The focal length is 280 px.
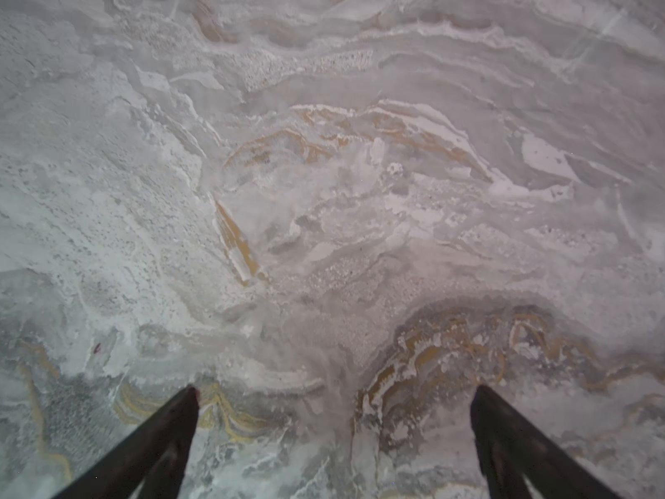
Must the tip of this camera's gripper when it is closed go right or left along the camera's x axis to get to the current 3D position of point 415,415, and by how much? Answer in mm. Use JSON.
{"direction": "right", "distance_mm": 40}

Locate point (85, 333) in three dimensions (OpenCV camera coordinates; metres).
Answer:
(-0.132, 0.042, 0.149)

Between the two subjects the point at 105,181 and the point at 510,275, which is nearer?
the point at 510,275

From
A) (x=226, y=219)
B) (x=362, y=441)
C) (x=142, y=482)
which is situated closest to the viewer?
(x=142, y=482)

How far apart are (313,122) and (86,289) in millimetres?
160

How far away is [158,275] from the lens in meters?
0.16

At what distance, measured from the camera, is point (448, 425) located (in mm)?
134

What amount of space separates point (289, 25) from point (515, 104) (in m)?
0.16

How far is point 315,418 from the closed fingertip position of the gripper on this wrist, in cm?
4.9

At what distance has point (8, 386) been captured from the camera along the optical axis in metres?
0.14

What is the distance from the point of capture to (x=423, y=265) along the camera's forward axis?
0.15 metres

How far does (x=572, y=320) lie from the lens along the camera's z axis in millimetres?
145

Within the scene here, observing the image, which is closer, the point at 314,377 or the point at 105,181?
the point at 314,377

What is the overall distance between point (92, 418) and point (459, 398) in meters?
0.18

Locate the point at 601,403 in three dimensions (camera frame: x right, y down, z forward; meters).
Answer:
(0.128, 0.068, 0.135)

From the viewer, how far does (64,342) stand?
0.15 m

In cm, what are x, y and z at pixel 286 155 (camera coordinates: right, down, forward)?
(-2.9, -5.5, 17.3)

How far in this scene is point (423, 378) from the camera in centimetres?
14.0

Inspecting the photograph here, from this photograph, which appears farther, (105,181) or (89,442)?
(105,181)

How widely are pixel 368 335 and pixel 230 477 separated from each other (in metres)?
0.09

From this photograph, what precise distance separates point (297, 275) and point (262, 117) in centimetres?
10.1

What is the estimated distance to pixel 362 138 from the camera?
0.17 m

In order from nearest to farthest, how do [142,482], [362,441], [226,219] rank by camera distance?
[142,482] → [362,441] → [226,219]

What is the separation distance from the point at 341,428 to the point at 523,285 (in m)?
0.12

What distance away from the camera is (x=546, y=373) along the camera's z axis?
0.14 meters

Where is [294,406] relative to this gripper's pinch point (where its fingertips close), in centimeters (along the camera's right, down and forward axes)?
(-1.8, 2.3, 4.2)

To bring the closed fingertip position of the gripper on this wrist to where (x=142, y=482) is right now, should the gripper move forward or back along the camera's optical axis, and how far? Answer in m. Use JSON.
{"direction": "back", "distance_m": 0.021}
